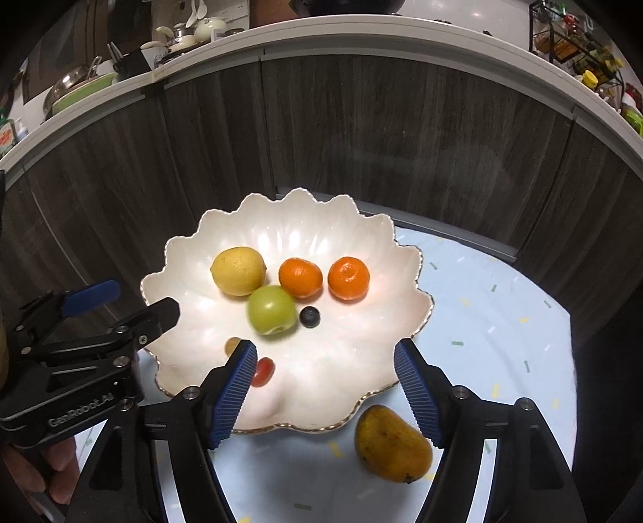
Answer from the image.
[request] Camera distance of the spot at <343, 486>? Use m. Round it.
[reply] 0.15 m
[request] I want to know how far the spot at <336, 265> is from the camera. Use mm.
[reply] 258 mm
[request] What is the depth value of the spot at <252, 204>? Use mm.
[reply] 304 mm
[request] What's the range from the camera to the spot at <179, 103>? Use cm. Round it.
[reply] 45 cm
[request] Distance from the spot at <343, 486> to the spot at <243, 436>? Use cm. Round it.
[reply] 10 cm
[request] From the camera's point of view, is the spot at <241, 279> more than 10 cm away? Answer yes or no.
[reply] Yes
